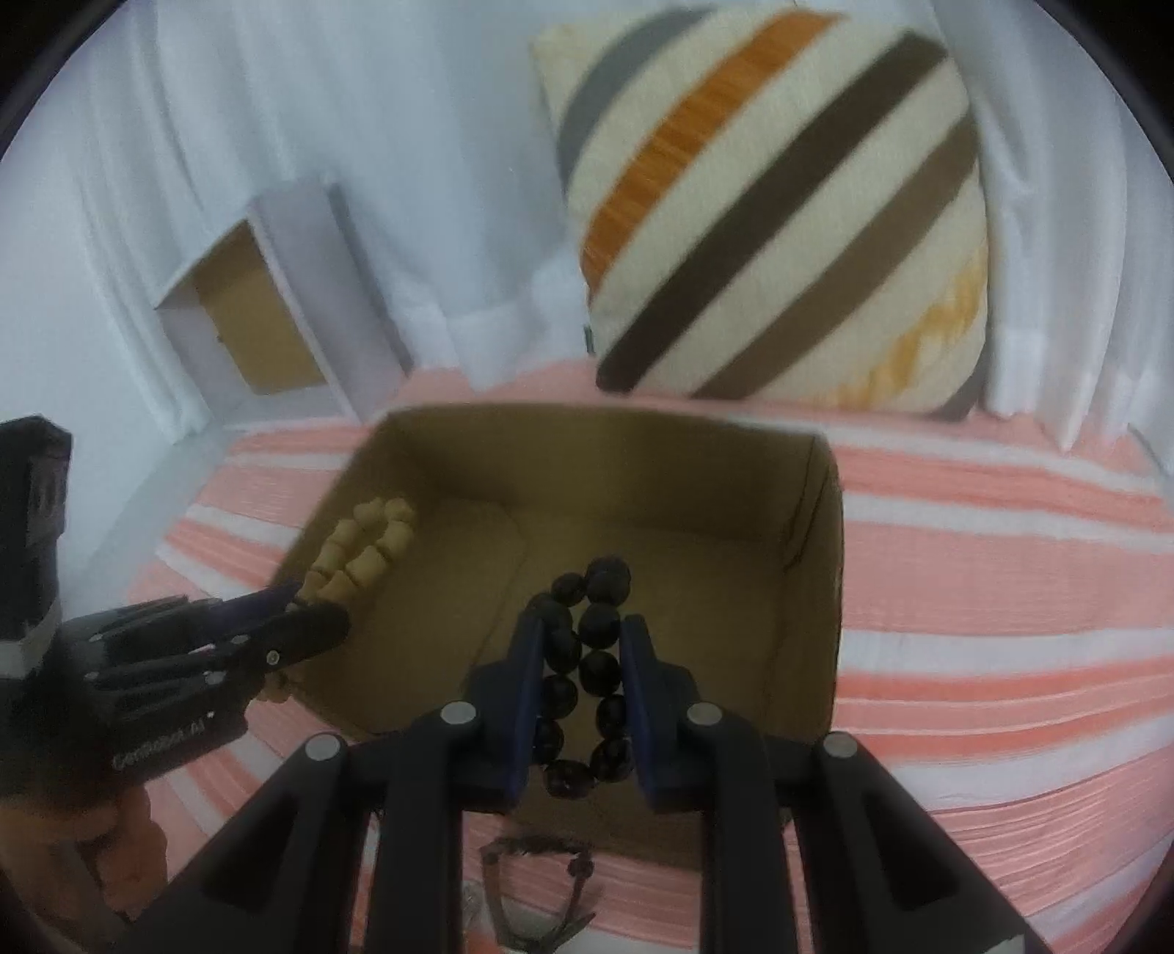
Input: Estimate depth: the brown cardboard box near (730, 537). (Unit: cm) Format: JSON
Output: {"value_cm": 27.9}
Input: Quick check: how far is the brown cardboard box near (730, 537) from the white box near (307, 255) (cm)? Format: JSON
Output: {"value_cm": 50.5}
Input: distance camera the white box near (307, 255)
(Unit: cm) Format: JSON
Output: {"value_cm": 37.3}
